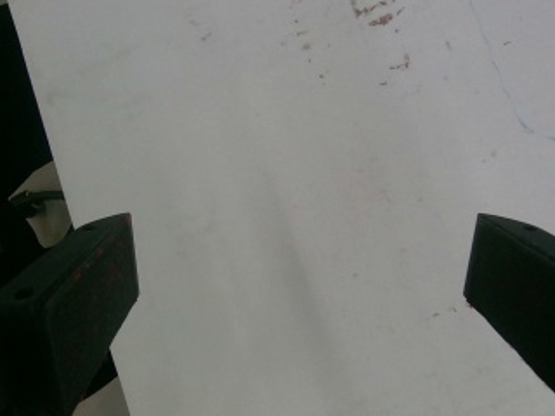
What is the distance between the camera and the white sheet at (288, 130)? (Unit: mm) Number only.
252

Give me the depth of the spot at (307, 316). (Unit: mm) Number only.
245

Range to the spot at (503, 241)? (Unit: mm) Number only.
85

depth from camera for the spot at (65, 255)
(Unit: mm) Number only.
73

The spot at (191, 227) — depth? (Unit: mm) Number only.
247

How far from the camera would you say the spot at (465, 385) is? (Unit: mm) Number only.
243

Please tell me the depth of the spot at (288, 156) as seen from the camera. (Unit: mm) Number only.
251

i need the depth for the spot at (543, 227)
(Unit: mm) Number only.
251

